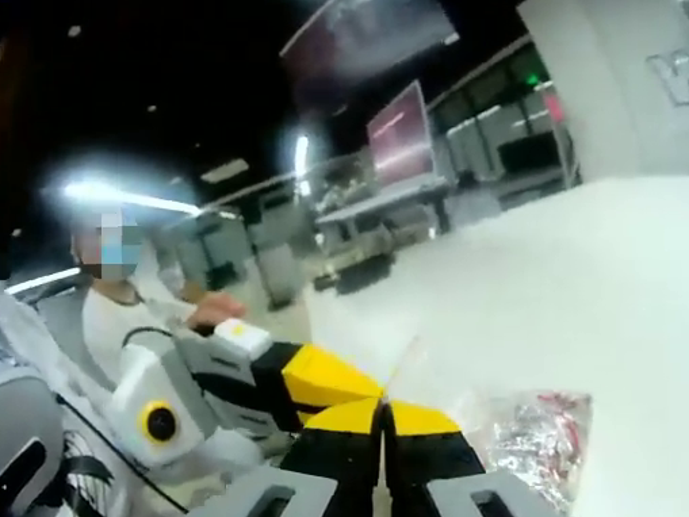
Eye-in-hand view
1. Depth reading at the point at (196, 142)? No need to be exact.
about 3.2 metres
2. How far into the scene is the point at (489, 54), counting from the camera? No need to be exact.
about 2.8 metres
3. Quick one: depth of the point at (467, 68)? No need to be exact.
about 3.3 metres
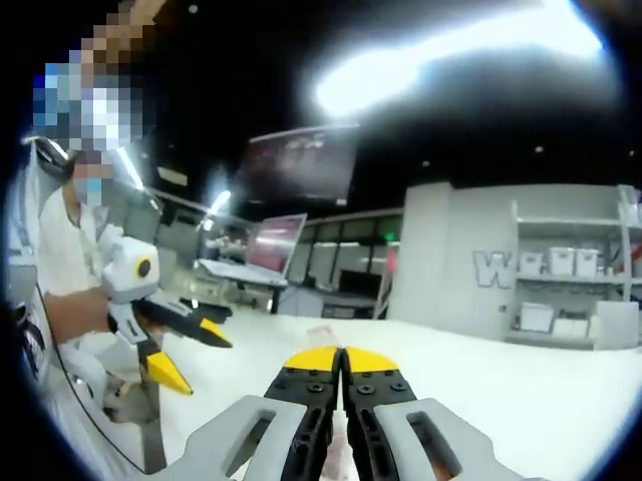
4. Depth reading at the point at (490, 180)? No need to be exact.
about 2.4 metres
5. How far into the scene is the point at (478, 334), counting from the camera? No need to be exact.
about 2.1 metres
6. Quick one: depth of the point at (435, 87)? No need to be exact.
about 1.5 metres
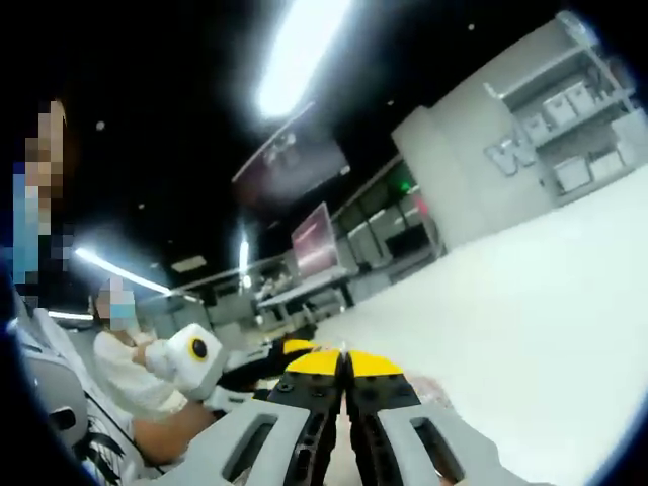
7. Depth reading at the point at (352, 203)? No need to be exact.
about 4.8 metres
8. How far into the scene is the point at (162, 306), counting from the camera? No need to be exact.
about 3.3 metres
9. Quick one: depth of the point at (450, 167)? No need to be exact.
about 2.4 metres
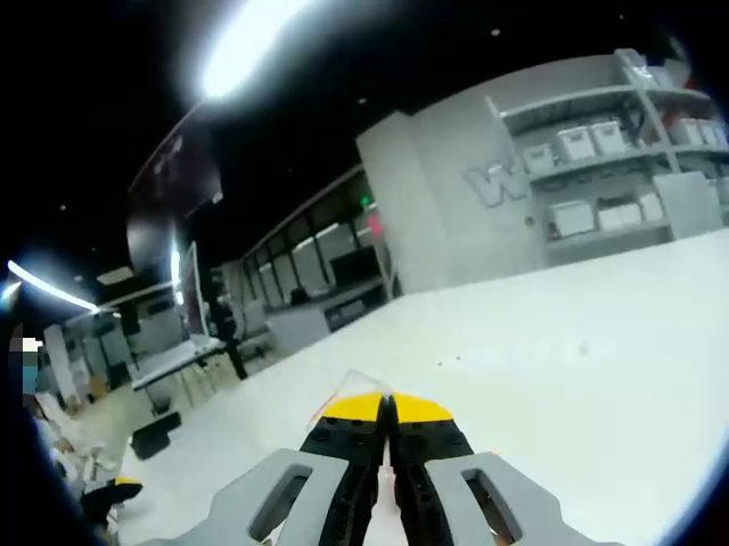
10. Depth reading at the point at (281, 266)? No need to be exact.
about 4.8 metres
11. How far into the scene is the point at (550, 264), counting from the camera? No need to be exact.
about 2.1 metres
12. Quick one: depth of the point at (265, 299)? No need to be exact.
about 5.2 metres
